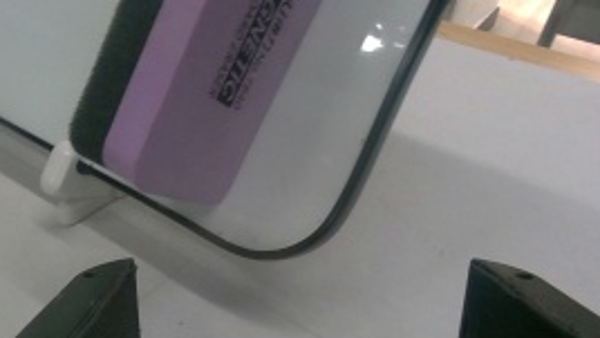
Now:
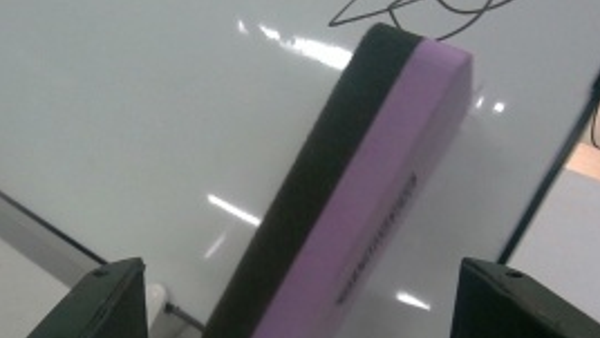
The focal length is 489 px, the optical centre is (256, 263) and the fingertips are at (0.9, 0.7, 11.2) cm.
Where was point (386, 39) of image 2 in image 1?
out of view
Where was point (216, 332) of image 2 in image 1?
[81, 128]
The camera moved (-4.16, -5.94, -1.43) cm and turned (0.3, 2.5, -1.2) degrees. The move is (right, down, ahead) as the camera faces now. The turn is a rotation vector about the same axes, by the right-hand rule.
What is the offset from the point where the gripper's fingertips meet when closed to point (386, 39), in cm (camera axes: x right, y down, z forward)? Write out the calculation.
In image 1: out of view, so can't triangulate
Depth by eye ≈ 13.3 cm
Right of the camera = (x − centre x) × depth ÷ focal length = (386 − 256) × 13.3 ÷ 489 = 3.5 cm
Down from the camera = (y − centre y) × depth ÷ focal length = (39 − 263) × 13.3 ÷ 489 = -6.1 cm
Offset = (right, down, depth) − fingertips = (3.5, -6.1, 13.3) − (0.9, 0.7, 11.2) = (2.6, -6.8, 2.1) cm
Between the fingers? no
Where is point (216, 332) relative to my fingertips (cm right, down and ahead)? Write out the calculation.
In image 1: (81, 128)
Lens distortion: small
With the camera's turn undone = (81, 128) rotated by (-0.3, -2.5, 1.2) degrees = (60, 125)
Parallax in y = 125 − 332 = -207 px
Pixels from centre = 125 − 263 = -138 px
Depth = (focal length × move down − pixels from centre × move ahead) ÷ parallax = (489 × (-5.94) − (-138) × (-1.43)) ÷ (-207) = (-2904.66 − 197.34) ÷ (-207) = -3102 ÷ (-207) = 15.0 cm
Right of the camera = (x − centre x) × depth ÷ focal length = (216 − 256) × 15.0 ÷ 489 = -1.2 cm
Down from the camera = (y − centre y) × depth ÷ focal length = (332 − 263) × 15.0 ÷ 489 = 2.1 cm
Offset = (right, down, depth) − fingertips = (-1.2, 2.1, 15.0) − (0.9, 0.7, 11.2) = (-2.1, 1.4, 3.8) cm
Between the fingers? no
